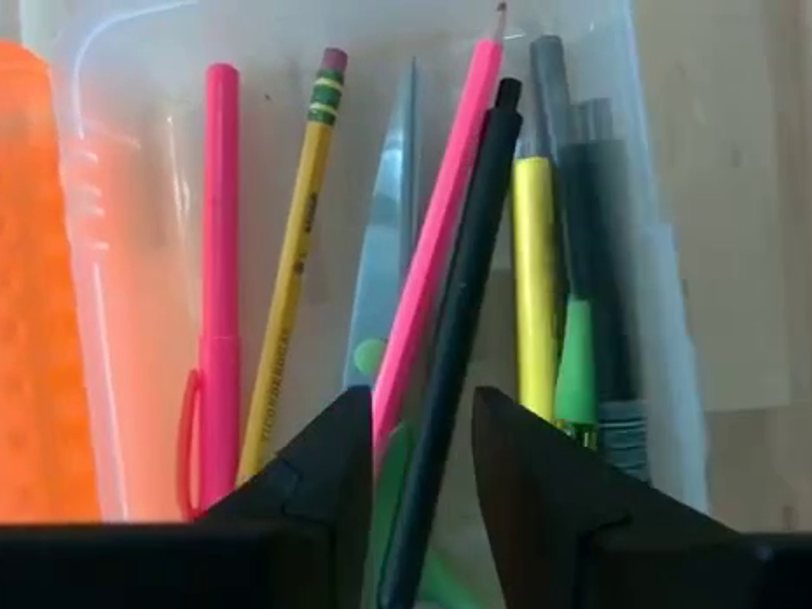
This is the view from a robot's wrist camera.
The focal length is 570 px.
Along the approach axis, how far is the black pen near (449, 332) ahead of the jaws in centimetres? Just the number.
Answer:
3.3
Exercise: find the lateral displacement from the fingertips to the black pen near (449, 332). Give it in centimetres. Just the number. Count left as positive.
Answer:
-0.7
